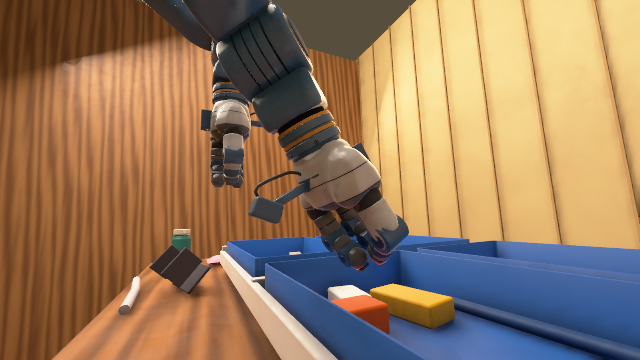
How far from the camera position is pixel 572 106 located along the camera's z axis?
1.00m

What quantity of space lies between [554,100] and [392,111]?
3.246 ft

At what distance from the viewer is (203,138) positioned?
169.9 cm

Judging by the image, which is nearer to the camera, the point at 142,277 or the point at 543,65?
the point at 142,277

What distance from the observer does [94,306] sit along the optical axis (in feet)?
4.43

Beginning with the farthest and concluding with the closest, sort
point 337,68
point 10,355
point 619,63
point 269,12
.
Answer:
1. point 337,68
2. point 10,355
3. point 619,63
4. point 269,12

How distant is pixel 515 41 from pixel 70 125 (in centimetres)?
229.0

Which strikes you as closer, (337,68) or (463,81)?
(463,81)

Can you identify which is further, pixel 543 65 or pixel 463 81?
pixel 463 81

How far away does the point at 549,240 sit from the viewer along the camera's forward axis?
105.2 centimetres

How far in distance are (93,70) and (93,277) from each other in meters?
1.15

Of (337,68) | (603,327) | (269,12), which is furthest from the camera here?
(337,68)

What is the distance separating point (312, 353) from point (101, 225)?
1699 millimetres

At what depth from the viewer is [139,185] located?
151.1 cm

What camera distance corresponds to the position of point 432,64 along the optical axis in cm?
161.8

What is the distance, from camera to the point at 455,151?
57.12 inches

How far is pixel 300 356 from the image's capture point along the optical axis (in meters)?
0.21

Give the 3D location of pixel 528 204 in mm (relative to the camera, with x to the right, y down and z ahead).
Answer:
(900, 106, 1123)

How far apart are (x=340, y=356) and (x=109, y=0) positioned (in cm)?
225.6

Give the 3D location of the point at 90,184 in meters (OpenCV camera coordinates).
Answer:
(-1.248, 0.024, 1.416)

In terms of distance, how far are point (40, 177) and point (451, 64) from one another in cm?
228.8

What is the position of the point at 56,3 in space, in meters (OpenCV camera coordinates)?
(-1.483, -0.993, 1.465)

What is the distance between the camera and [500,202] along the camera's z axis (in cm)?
122.7
